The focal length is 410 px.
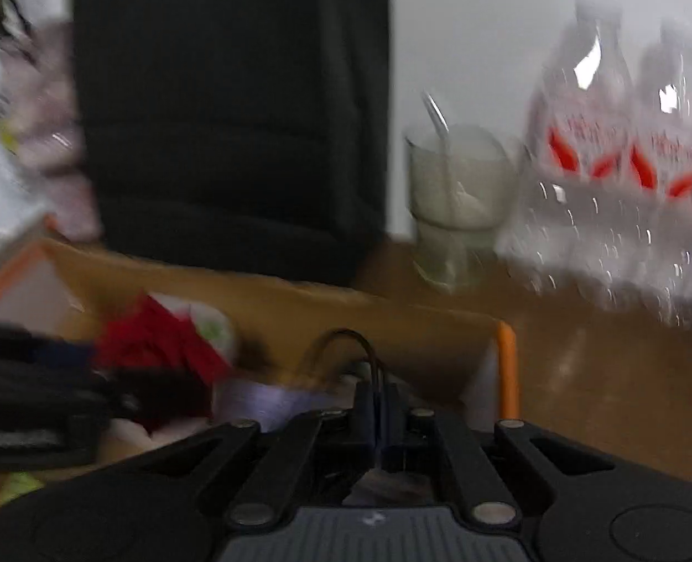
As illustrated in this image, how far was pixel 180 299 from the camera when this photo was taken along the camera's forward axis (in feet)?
0.76

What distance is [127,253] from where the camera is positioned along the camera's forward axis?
1.149 ft

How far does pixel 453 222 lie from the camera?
26.9 cm

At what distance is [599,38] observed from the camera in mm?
188

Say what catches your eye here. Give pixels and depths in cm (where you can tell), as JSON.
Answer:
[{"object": "black cable", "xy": [370, 350]}, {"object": "black paper bag", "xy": [229, 90], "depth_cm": 22.2}, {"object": "spoon", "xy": [437, 116], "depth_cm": 29.6}, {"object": "box", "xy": [506, 361], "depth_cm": 15.9}]

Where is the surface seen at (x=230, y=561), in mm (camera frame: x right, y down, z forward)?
(-16, 37, 44)

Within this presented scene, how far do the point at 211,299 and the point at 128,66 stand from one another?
0.614 feet

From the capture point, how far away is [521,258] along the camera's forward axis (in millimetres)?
309

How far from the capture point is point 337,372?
21.1cm

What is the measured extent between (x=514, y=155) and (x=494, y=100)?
45 mm

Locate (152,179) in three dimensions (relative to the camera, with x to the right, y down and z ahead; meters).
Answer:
(-0.152, -0.080, 0.292)

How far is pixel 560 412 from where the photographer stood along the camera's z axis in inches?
8.43

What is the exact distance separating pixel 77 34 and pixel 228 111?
0.17 meters

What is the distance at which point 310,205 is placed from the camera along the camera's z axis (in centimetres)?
24.5

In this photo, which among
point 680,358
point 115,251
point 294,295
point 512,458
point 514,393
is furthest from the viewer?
point 115,251

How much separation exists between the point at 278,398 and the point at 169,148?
0.19 meters

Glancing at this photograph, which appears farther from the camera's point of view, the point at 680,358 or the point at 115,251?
the point at 115,251

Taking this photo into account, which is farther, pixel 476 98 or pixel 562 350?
pixel 476 98
